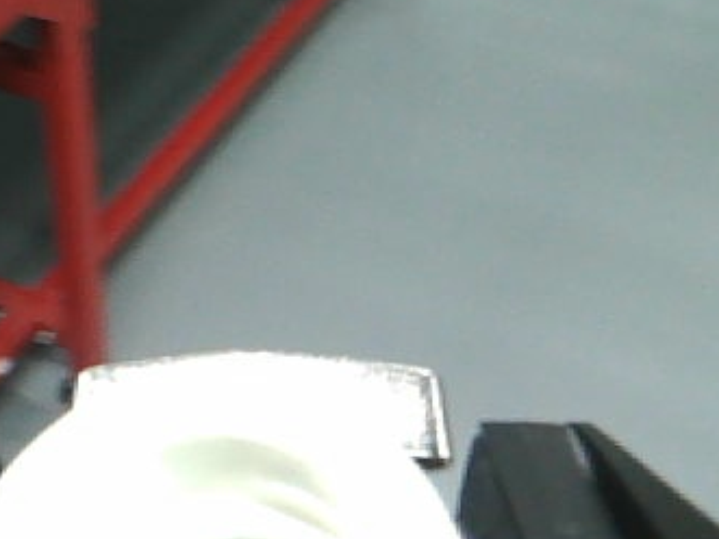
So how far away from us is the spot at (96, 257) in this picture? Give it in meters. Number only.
1.275

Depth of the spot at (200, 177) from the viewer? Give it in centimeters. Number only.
177.3

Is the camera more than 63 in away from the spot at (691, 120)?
Yep.

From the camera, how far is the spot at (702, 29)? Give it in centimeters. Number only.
220.2

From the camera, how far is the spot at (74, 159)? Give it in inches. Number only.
45.6

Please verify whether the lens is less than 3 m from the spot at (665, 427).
Yep.

